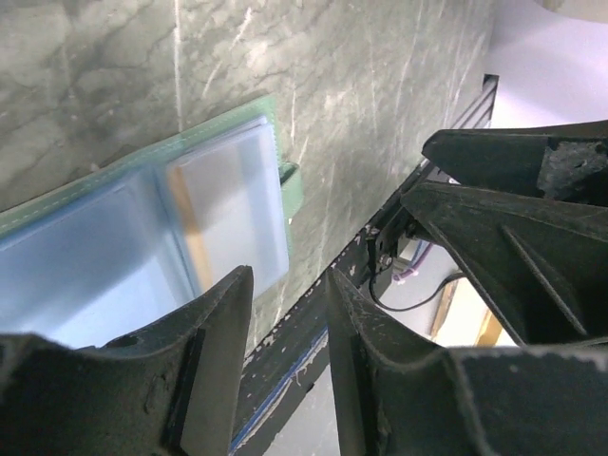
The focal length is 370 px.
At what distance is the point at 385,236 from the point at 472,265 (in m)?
0.217

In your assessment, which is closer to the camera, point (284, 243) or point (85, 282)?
point (85, 282)

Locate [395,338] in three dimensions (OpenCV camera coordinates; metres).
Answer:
(0.020, 0.023, 0.079)

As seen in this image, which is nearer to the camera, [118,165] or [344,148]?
[118,165]

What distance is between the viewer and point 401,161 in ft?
1.191

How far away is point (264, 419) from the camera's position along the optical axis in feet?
0.945

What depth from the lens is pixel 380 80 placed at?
28.0 cm

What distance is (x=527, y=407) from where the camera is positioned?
0.102 feet

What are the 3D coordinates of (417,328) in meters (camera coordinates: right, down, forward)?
(0.212, 0.181, 0.688)

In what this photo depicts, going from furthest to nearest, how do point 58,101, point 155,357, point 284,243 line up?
point 284,243 → point 58,101 → point 155,357

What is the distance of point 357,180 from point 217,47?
0.169 m

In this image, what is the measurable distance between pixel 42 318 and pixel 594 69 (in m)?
0.635

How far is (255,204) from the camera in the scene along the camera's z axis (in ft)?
0.619

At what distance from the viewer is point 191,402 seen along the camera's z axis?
0.079 m

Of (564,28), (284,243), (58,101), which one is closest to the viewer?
(58,101)

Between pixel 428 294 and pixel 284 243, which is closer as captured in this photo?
pixel 284 243

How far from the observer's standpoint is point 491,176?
0.174m

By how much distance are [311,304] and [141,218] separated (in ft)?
0.591

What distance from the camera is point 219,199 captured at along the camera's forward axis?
17.1 cm

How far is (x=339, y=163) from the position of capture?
0.270 m

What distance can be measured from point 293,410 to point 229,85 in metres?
0.280

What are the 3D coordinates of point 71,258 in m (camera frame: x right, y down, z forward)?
(-0.084, 0.010, 0.133)

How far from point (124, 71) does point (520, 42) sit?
1.852 feet
